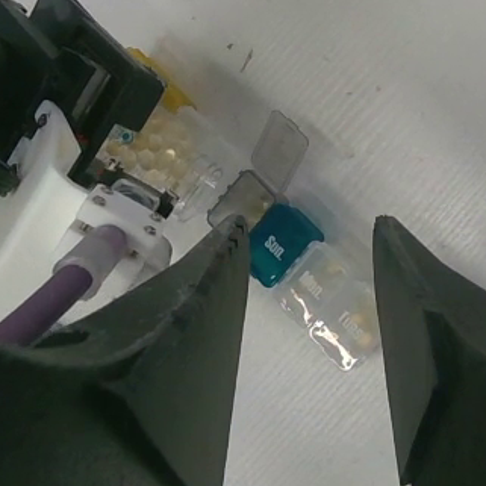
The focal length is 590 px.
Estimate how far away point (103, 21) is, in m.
0.408
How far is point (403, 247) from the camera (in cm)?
11.8
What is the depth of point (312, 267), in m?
0.303
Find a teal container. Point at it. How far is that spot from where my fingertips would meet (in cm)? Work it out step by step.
Where the fingertips would meet: pixel (311, 228), depth ≈ 14.9 cm
Teal container: pixel (285, 243), depth ≈ 30.8 cm
Forward = object depth - fingertip depth = 30.8 - 14.9 = 15.9 cm
Right of the fingertips ≈ -1.5 cm
Down from the fingertips ≈ 2.6 cm
Distance = √(forward² + right² + down²) = √(15.9² + (-1.5)² + 2.6²) = 16.2 cm
